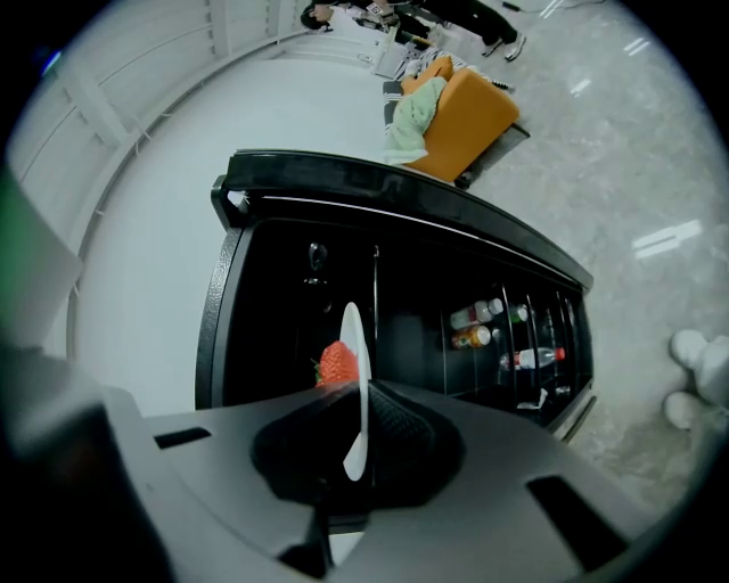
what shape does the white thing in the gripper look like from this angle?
it looks like a long thin oval, since it's seen nearly edge-on.
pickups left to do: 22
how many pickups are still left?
22 pickups
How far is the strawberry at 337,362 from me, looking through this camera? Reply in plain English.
Approximately 12.3 cm.
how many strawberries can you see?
there's just one strawberry.
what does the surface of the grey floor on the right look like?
it's mottled and a bit shiny, with light reflections on it.
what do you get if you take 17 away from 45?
it's 28
